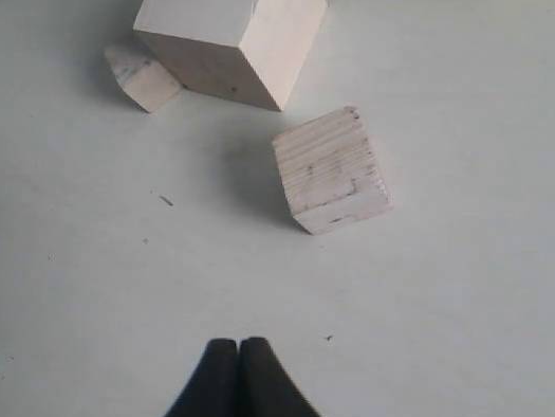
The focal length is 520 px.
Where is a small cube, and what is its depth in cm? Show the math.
Position in the image: (333, 184)
Endpoints: (310, 122), (346, 223)
Apparent size = √((346 - 310)² + (223 - 122)²) = 107 px
True size ≈ 6.3 cm
Distance = focal length · true size / apparent size = 520 · 6.3 / 107 = 30.6 cm
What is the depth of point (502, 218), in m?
0.290
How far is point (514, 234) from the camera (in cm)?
28.5
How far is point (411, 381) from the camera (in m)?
0.287
